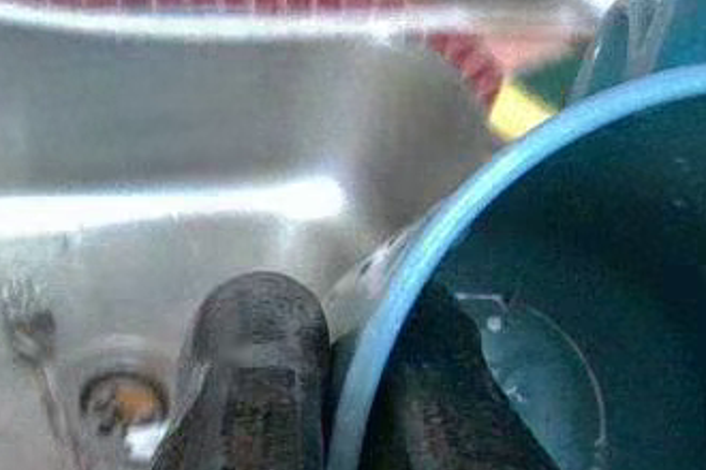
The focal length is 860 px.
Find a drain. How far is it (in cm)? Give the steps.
Position in the image: (120, 402)
Endpoints: (106, 441), (143, 376)
Apparent size = √((143 − 106)² + (441 − 376)²) = 75 px
Real size ≈ 4.4 cm
Distance = focal length × real size / apparent size = 860 × 4.4 / 75 = 50.5 cm
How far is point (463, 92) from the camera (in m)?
0.488
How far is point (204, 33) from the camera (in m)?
0.479
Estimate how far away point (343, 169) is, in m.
0.569
